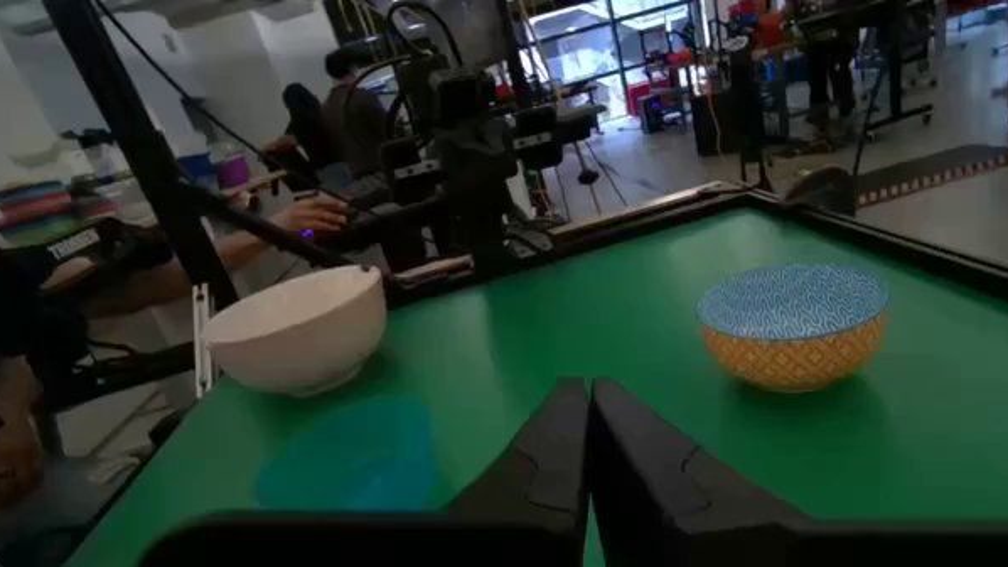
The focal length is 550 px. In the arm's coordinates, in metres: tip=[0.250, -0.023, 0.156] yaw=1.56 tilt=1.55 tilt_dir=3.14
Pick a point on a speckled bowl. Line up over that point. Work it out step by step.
Speckled bowl: pixel (793, 314)
Where the gripper would land: below the picture
Offset right in the picture ≈ 0.126 m
Offset up in the picture ≈ 0.218 m
Picture right, in the arm's axes = (cos(yaw), sin(yaw)) = (cos(1.56), sin(1.56)) = (0.011, 1.000)
Picture up, in the arm's axes = (-sin(yaw), cos(yaw)) = (-1.000, 0.011)
Move = offset right × picture right + offset up × picture up = 0.126 × (0.011, 1.000) + 0.218 × (-1.000, 0.011) = (-0.217, 0.128) m
New position = tip + move = (0.250, -0.023) + (-0.217, 0.128) = (0.033, 0.105) m
Distance to move = √((-0.217)² + 0.128²) = 0.252 m
Lined up before the move (within 0.02 m)? 0.252 ≥ 0.02, so no
